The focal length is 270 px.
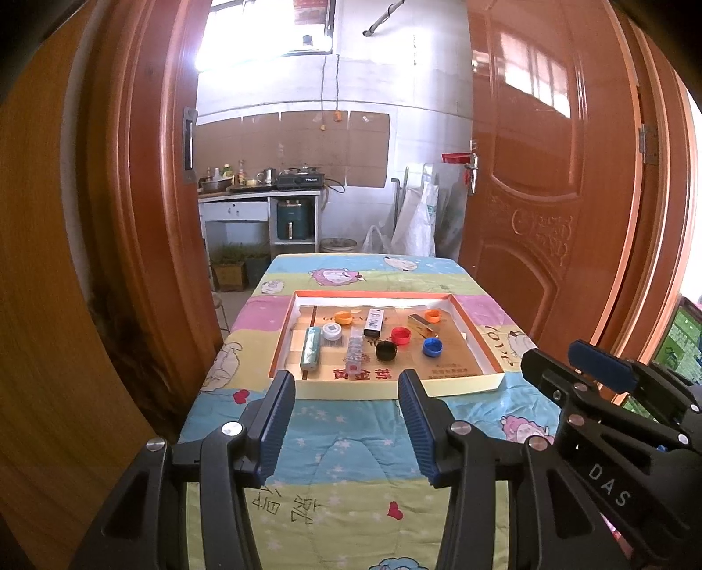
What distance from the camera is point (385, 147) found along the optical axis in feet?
6.334

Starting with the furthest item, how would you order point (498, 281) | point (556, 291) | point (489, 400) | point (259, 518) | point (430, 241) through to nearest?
1. point (430, 241)
2. point (498, 281)
3. point (556, 291)
4. point (489, 400)
5. point (259, 518)

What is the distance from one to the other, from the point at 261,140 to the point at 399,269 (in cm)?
193.6

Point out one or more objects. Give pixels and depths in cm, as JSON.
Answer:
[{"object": "cartoon cloth", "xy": [351, 439], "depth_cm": 26.4}]

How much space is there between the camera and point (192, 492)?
18.2 cm

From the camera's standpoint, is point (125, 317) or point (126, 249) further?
point (125, 317)

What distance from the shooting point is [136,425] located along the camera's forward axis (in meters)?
0.187

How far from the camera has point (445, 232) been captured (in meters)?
1.710

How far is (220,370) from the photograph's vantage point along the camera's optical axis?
1.100 ft

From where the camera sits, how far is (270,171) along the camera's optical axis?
1.928 m

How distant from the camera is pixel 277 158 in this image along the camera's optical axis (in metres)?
1.937

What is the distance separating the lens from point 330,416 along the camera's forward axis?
289 mm

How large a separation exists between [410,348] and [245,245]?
194.9 centimetres

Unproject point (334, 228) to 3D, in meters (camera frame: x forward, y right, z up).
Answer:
(2.167, -0.118, 0.649)

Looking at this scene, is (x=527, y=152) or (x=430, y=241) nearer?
(x=527, y=152)

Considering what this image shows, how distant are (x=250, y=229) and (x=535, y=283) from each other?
1946 mm

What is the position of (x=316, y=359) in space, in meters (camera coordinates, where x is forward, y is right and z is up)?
(0.359, -0.044, -0.071)

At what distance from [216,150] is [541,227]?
7.844 ft
